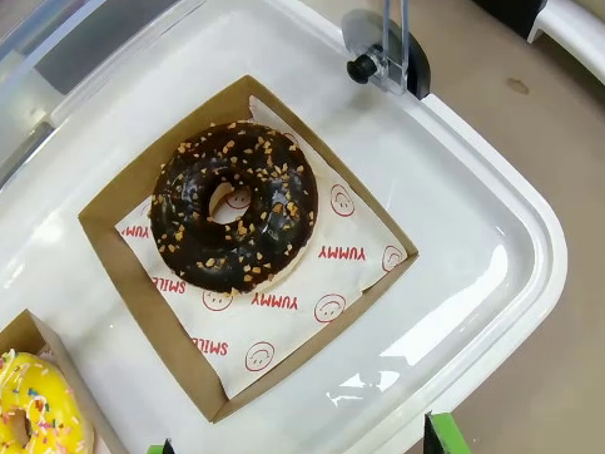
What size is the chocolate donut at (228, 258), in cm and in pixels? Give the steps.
True span ≈ 9.1 cm
Edges: (178, 275), (287, 138)
Span in pixels = √((287 - 178)² + (275 - 138)²) = 175 px
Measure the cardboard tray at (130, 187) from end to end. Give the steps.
True span ≈ 14.7 cm
Edges: (153, 143), (323, 347)
Span in pixels = √((323 - 153)² + (347 - 143)²) = 266 px
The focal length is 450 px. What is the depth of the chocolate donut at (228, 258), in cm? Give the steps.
Distance = focal length × true span / span in pixels = 450 × 9.1 / 175 = 23.4 cm
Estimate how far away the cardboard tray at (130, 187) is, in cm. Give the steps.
Distance = focal length × true span / span in pixels = 450 × 14.7 / 266 = 24.9 cm
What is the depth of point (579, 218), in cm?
22.7
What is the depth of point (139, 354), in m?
0.257
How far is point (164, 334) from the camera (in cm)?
23.5
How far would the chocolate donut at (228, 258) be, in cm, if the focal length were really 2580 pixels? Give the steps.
Distance = focal length × true span / span in pixels = 2580 × 9.1 / 175 = 134.2 cm
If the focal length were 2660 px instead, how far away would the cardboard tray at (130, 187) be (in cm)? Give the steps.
Distance = focal length × true span / span in pixels = 2660 × 14.7 / 266 = 147.0 cm
